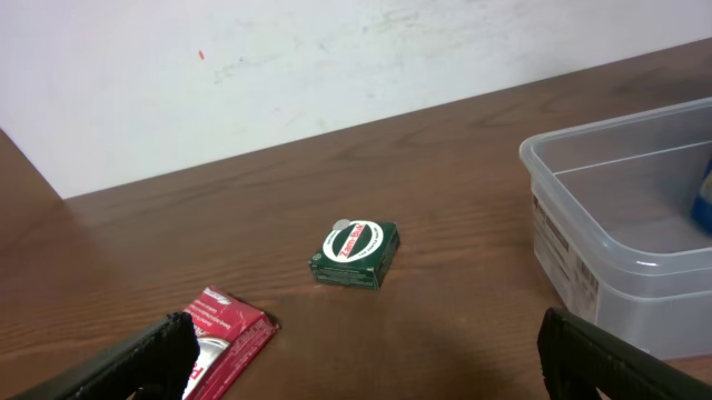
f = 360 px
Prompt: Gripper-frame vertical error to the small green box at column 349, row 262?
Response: 11.1 cm down.

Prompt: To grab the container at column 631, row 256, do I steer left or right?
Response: Right.

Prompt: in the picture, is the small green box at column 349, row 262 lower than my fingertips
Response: No.

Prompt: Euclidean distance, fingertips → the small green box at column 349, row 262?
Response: 21.5 cm.

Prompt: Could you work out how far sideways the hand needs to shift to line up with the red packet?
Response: 9.0 cm to the left.

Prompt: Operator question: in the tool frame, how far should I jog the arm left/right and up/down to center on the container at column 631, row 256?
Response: 13.1 cm to the right, then 2.7 cm down.

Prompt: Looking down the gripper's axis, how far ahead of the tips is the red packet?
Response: 12.8 cm.

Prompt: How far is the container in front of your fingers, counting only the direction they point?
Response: 7.1 cm.

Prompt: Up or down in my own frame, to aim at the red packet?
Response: Down.

